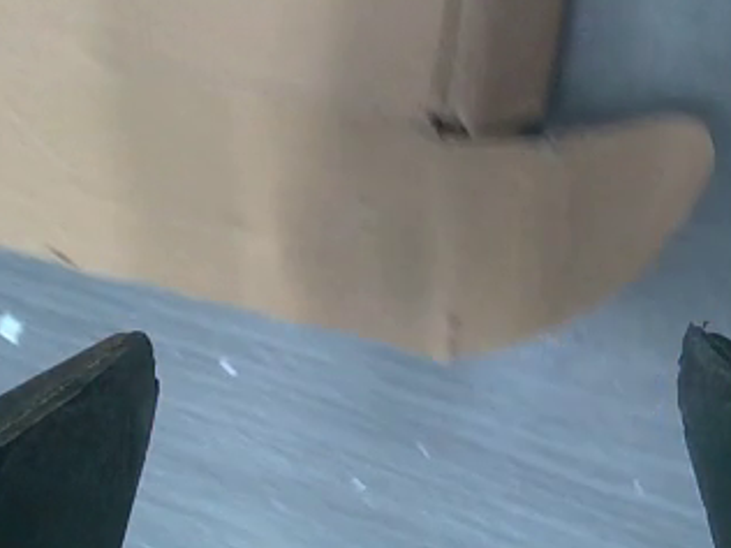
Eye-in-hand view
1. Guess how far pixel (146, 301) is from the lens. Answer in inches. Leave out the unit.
10.6
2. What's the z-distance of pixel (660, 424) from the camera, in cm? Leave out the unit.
21.7
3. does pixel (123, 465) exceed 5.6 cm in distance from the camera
Yep.
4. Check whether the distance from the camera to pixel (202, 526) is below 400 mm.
Yep.
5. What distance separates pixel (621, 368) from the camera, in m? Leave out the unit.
0.218
